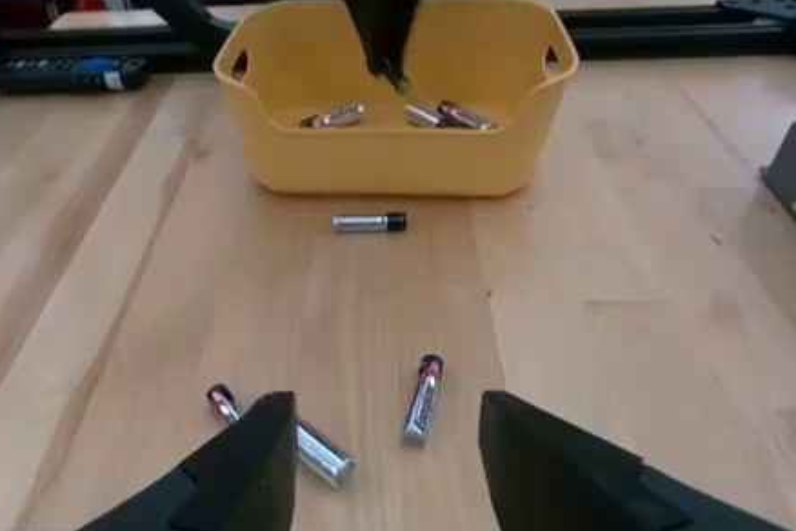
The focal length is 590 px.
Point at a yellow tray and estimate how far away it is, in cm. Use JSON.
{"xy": [291, 73], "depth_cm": 42.3}
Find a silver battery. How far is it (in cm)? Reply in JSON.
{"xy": [324, 457], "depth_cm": 22.8}
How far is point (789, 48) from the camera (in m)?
0.488
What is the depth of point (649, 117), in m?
0.427
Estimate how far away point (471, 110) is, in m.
0.431
